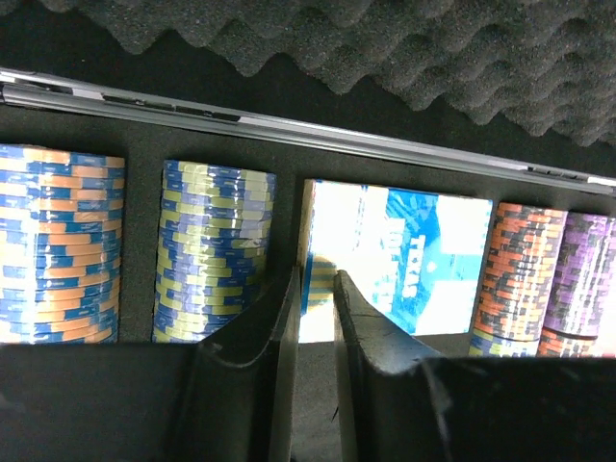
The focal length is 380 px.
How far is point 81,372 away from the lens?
3.3 centimetres

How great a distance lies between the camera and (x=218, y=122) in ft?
0.421

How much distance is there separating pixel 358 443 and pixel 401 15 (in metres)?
0.098

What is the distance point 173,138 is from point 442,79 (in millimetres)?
94

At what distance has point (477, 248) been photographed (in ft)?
0.568

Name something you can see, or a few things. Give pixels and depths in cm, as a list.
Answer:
- blue card box (403, 255): 15.9 cm

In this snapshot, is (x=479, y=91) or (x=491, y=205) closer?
(x=479, y=91)

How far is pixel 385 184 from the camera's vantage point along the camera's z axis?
0.520ft

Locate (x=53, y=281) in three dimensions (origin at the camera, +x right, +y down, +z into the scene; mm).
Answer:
(-75, 14, 108)

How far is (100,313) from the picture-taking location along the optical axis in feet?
0.392

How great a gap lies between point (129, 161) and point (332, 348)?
0.110 meters

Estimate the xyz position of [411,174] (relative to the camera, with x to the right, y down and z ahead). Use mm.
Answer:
(42, -24, 162)

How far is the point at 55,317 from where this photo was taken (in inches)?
4.32

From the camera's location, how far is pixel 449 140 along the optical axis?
0.156 m

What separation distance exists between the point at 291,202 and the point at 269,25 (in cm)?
6.6

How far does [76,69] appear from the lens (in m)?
0.104

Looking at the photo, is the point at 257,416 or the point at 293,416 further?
the point at 293,416

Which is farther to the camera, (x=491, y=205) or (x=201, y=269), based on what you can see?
(x=491, y=205)
